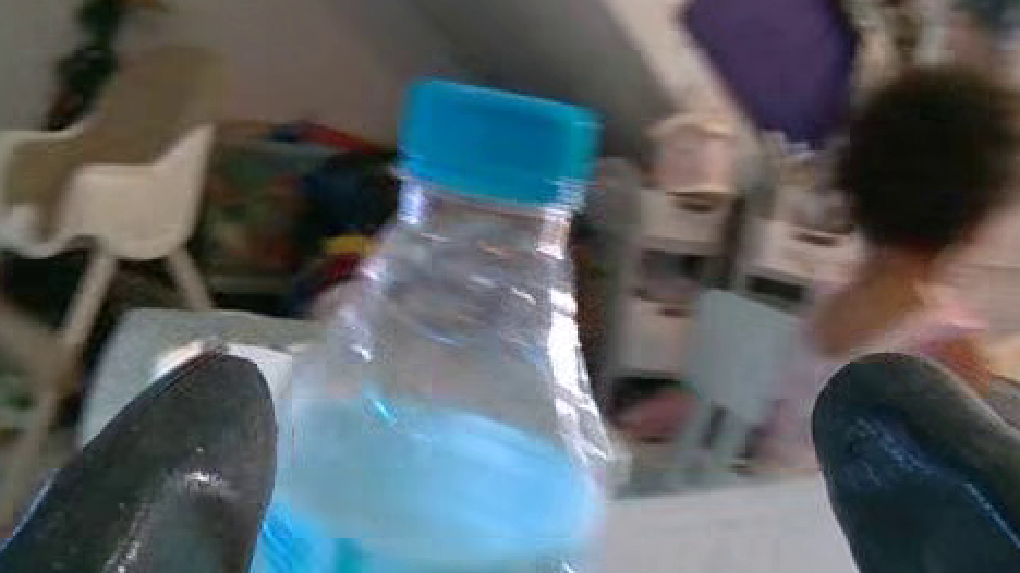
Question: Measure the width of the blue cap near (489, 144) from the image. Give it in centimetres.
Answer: ~1.7 centimetres

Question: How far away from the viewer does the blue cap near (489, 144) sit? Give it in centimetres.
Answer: ~14.6 centimetres

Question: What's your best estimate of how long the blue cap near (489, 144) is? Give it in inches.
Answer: ~1.3 inches

